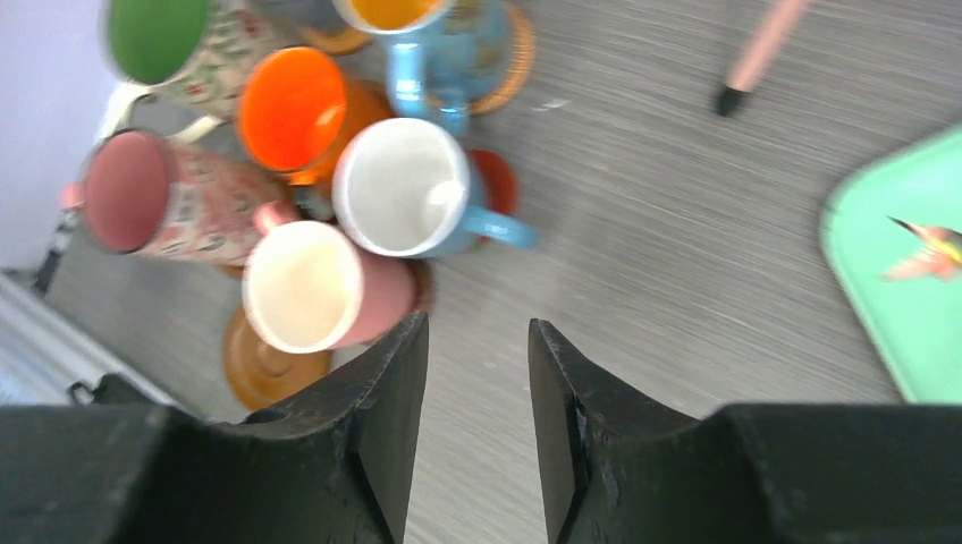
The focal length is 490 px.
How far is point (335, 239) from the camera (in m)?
0.295
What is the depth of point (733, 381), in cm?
32.5
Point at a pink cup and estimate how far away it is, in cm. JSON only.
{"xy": [329, 294], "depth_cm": 32.2}
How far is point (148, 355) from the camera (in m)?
0.476
